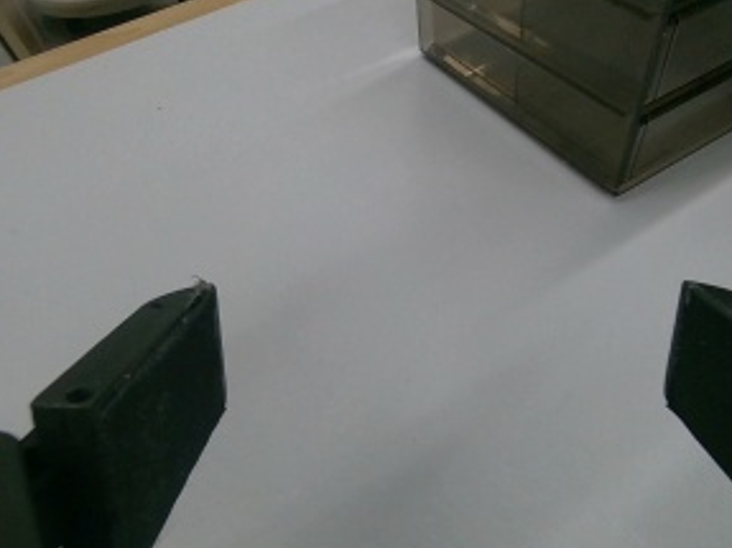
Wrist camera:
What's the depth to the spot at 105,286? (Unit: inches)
8 in.
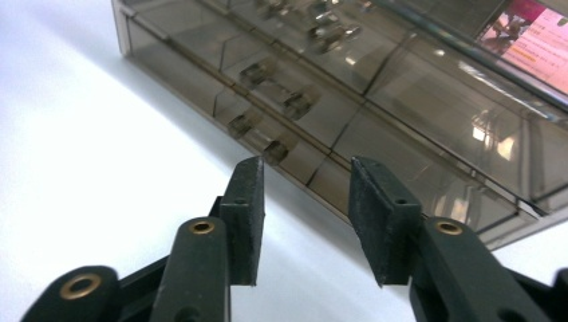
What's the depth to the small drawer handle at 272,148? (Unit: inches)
6 in.
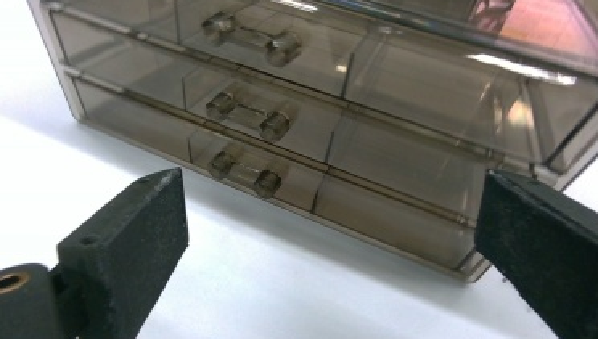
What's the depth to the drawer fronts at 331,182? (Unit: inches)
6 in.
